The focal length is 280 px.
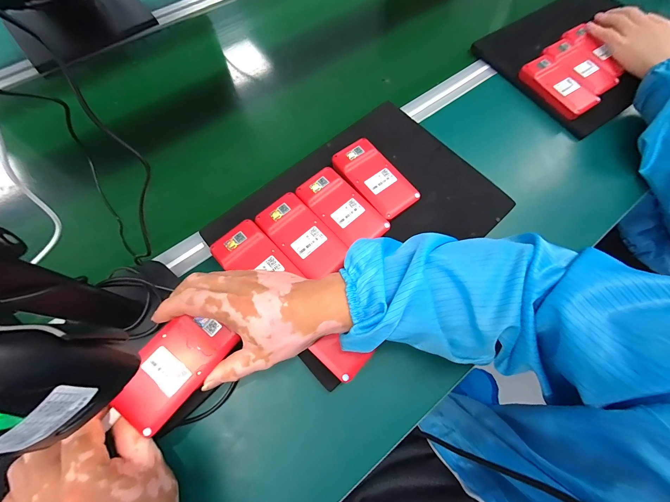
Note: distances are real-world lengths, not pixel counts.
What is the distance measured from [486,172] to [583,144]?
14.1cm

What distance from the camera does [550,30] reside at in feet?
1.705

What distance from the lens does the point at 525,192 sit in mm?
496

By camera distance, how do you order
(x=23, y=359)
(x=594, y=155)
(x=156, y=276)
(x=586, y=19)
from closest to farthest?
(x=23, y=359), (x=156, y=276), (x=594, y=155), (x=586, y=19)

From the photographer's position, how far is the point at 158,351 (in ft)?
0.860

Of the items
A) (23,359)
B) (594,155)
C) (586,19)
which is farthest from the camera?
(586,19)

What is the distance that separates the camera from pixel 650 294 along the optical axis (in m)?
0.210

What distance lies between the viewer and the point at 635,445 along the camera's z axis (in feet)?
0.571

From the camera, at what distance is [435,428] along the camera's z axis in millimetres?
372

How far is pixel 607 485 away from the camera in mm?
184

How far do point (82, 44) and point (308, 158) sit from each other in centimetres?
52.5

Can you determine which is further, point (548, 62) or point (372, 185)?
point (548, 62)

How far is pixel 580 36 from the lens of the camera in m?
0.498

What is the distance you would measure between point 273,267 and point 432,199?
0.231 metres

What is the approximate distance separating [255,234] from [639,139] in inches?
22.78

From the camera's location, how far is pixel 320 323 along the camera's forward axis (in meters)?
0.255

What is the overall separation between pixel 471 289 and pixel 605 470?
0.144 m

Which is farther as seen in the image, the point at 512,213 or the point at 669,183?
the point at 512,213

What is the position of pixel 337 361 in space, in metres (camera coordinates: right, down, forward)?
(0.003, 0.116, 0.297)

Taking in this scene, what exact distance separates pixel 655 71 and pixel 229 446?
2.429 ft

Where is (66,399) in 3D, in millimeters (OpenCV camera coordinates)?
(-129, 72, 136)

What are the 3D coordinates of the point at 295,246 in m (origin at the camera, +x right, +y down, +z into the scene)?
(-0.047, -0.006, 0.338)

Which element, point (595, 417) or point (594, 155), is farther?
point (594, 155)
